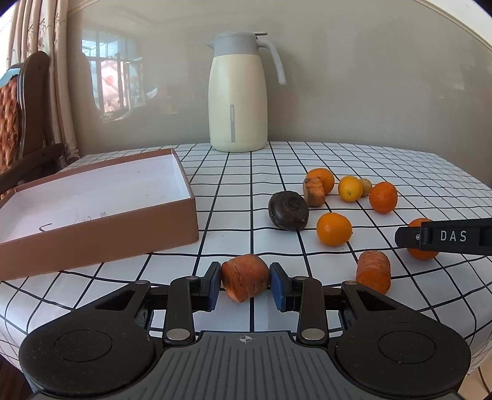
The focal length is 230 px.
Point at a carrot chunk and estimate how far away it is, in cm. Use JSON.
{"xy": [245, 281], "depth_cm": 13.4}
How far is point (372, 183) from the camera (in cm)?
33.6
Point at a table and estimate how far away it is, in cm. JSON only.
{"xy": [353, 160], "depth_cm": 44.3}
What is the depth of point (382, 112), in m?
0.538
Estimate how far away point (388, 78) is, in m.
0.486
